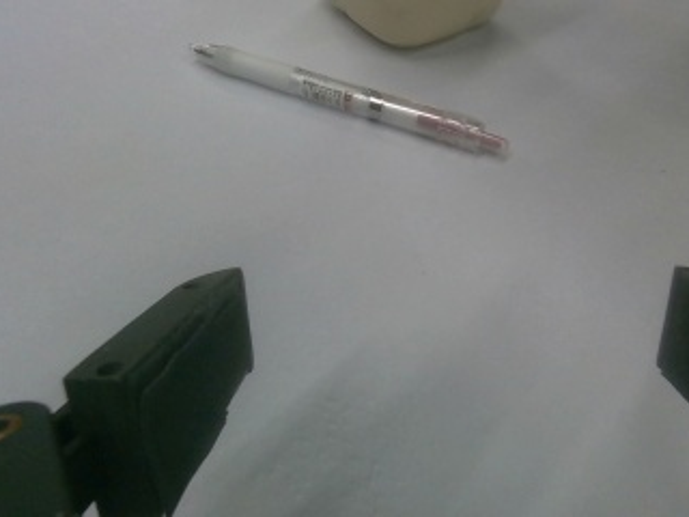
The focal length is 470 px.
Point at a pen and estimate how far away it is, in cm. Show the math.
Pixel: (442, 123)
Edges: (192, 47), (506, 145)
Apparent span = √((506 − 192)² + (145 − 47)²) = 329 px
Physical span ≈ 14.7 cm
Depth = focal length × physical span / apparent span = 470 × 14.7 / 329 = 21.0 cm
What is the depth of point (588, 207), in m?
0.182
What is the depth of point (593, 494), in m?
0.120
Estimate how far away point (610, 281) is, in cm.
16.2
